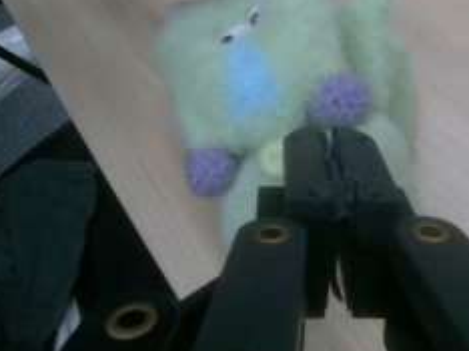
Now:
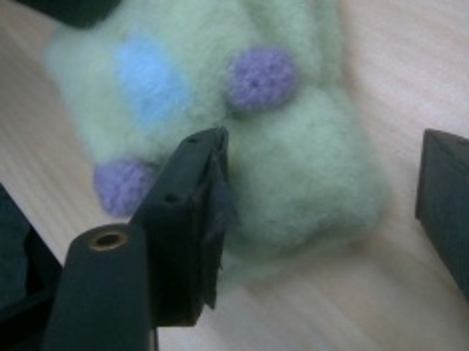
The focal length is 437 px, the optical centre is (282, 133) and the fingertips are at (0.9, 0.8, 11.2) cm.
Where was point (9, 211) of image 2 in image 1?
[74, 193]
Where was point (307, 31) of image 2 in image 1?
[382, 72]
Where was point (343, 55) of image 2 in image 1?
[407, 97]
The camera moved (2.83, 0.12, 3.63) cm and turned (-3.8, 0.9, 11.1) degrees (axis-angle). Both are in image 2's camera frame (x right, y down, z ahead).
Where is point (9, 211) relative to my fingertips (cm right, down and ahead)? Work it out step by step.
Same point in image 1: (74, 193)
Lens distortion: small
Corrected for the turn = (74, 193) rotated by (3.8, -0.9, -11.1) degrees = (80, 204)
Parallax in x = 80 - 9 = 71 px
Pixels from centre = 80 - 282 = -202 px
Depth = (focal length * move right - pixels from centre * move ahead) / parallax = (437 * 2.83 - (-202) * 3.63) / 71 = (1236.71 - (-733.26)) / 71 = 1969.97 / 71 = 27.7 cm
Right of the camera ~ -17.5 cm
Down from the camera ~ 5.0 cm
From the fingertips = (right, down, depth) - fingertips = (-17.5, 5.0, 27.7) - (0.9, 0.8, 11.2) = (-18.4, 4.2, 16.5) cm
Between the fingers? no
